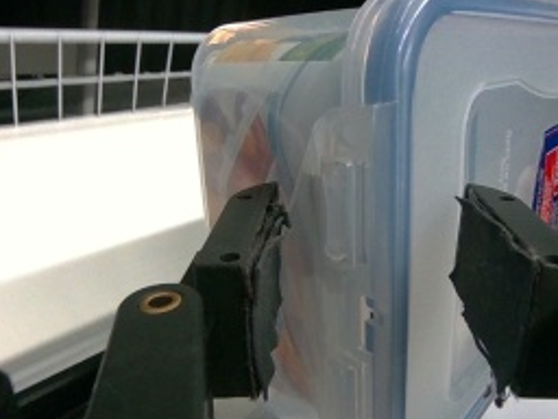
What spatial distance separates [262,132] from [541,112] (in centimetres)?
11.3

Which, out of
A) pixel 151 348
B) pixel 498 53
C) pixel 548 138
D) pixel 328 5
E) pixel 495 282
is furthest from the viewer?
pixel 328 5

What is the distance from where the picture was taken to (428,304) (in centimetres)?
11.0

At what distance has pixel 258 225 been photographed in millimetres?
89

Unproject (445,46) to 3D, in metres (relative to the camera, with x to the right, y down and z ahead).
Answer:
(0.035, -0.034, 0.096)

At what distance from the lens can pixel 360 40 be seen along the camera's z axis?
89mm

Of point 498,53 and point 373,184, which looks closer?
point 373,184

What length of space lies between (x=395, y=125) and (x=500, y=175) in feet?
0.282

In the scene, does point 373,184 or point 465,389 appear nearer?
point 373,184

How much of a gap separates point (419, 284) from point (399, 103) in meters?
0.040

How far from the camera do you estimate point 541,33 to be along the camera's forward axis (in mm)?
157

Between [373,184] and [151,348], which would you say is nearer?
[151,348]

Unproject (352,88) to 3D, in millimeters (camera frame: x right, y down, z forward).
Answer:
(14, -24, 91)

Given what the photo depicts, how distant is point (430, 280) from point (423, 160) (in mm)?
30

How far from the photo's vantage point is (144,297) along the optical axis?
7.2 centimetres

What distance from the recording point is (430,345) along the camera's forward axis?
11.8 cm

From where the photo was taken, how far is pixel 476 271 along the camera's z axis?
3.64 inches

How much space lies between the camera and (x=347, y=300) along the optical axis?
0.350 ft

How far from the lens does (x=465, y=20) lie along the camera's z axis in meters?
0.100

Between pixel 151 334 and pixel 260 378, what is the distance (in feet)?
0.081

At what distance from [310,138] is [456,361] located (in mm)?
88

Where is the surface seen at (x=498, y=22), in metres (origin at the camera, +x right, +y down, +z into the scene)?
(0.058, -0.050, 0.120)

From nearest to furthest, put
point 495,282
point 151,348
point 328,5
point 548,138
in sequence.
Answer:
point 151,348 → point 495,282 → point 548,138 → point 328,5
